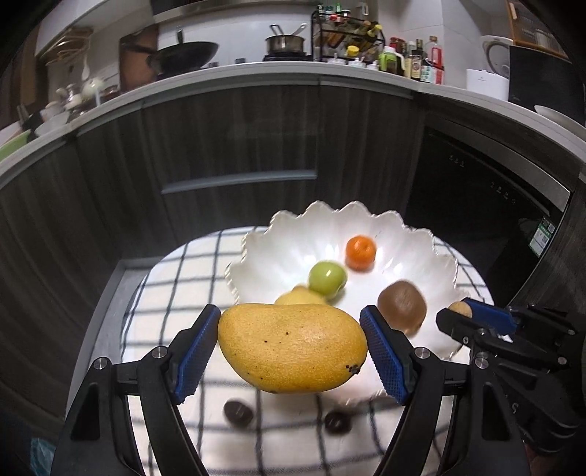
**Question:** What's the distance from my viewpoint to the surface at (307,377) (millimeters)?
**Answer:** The distance from the camera to the surface at (307,377) is 85 millimeters.

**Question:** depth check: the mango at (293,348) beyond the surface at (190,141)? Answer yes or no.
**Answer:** No.

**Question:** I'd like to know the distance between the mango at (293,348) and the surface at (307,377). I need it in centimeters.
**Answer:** A straight line from the mango at (293,348) to the surface at (307,377) would be 1.5 centimeters long.

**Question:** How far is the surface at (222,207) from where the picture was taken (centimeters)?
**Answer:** The surface at (222,207) is at a depth of 82.7 centimeters.

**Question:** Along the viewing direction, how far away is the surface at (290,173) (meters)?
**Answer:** The surface at (290,173) lies at roughly 0.778 meters from the camera.

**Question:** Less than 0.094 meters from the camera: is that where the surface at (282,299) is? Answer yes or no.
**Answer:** No.

